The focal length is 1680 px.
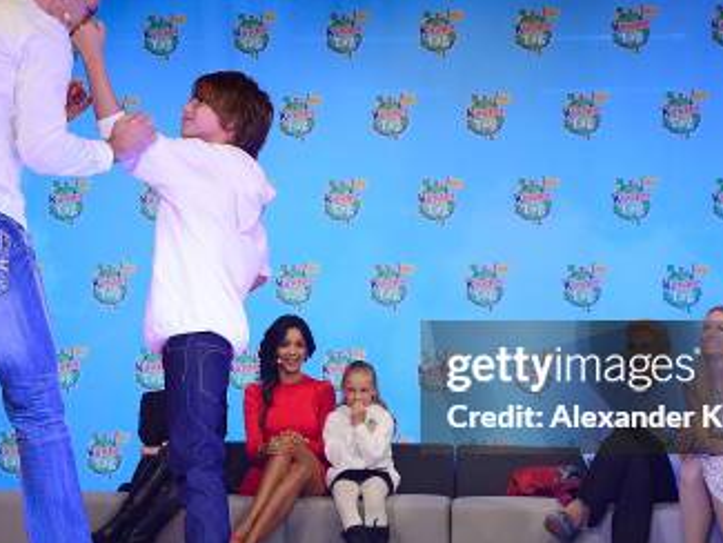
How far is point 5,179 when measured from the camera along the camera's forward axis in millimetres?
3777

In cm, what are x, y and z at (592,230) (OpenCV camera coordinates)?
(108, -19, 786)

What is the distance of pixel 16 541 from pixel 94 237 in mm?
1888

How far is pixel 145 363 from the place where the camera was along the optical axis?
803 cm

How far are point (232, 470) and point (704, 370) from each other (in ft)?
6.85

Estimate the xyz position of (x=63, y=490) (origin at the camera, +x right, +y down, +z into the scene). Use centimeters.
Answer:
(-67, 49, 373)

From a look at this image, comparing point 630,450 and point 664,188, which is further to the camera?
point 664,188

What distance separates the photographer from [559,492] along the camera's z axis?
21.5 feet

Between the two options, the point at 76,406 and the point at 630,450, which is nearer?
the point at 630,450

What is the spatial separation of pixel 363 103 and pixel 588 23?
1.13 metres

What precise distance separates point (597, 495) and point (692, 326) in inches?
56.4

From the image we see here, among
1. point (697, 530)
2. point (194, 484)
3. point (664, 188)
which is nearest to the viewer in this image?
point (194, 484)

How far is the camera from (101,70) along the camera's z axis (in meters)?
4.13

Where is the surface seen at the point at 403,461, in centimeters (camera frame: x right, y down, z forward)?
(18, 83, 731)

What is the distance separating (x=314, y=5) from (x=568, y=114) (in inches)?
52.7

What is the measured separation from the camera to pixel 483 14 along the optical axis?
8012 millimetres

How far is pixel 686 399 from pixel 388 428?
4.01 feet

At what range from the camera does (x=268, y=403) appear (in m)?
6.94

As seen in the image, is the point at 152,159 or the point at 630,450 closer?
the point at 152,159

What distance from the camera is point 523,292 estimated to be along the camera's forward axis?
7882mm

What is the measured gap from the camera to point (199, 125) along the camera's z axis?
447cm

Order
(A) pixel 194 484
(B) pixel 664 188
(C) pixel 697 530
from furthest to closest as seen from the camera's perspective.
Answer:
(B) pixel 664 188, (C) pixel 697 530, (A) pixel 194 484

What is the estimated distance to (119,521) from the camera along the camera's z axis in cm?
635
